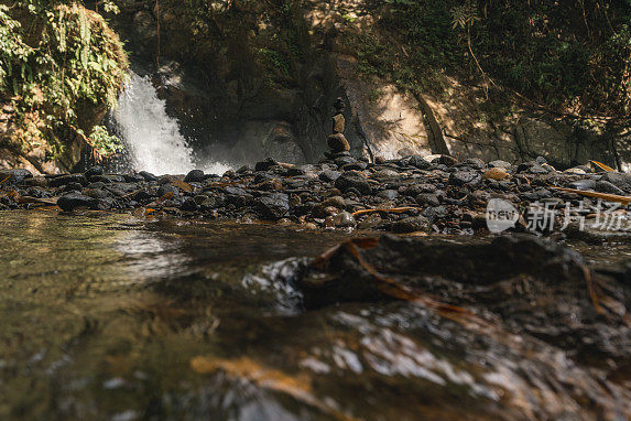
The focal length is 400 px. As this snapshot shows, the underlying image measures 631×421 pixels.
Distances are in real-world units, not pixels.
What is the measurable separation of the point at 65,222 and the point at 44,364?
3.34m

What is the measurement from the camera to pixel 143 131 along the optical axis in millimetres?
11720

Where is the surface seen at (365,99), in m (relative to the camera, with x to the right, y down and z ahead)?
(1.18, -2.69, 9.96)

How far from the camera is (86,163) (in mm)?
10065

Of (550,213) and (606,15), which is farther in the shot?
(606,15)

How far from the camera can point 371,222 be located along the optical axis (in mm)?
4261

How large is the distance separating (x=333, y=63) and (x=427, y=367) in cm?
1040

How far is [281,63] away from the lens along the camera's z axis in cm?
1178

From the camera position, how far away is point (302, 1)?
450 inches

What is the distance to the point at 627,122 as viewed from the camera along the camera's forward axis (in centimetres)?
962

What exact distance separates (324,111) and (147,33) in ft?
21.4

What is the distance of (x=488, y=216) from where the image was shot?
4234mm

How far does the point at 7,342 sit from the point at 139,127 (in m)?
11.9

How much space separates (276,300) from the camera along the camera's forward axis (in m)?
1.50

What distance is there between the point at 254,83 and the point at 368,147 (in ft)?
15.8

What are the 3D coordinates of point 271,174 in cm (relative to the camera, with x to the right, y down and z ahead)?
(-74, -59, 659)

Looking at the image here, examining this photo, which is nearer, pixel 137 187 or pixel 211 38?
pixel 137 187

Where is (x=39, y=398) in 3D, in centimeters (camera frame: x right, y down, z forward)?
(-57, 39, 79)

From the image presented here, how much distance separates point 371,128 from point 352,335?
883 cm

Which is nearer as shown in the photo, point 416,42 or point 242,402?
point 242,402

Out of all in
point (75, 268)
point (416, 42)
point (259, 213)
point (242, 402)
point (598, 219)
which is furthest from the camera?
point (416, 42)

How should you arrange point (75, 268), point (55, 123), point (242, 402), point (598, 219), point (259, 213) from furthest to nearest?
1. point (55, 123)
2. point (259, 213)
3. point (598, 219)
4. point (75, 268)
5. point (242, 402)

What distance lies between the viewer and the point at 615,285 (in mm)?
1366
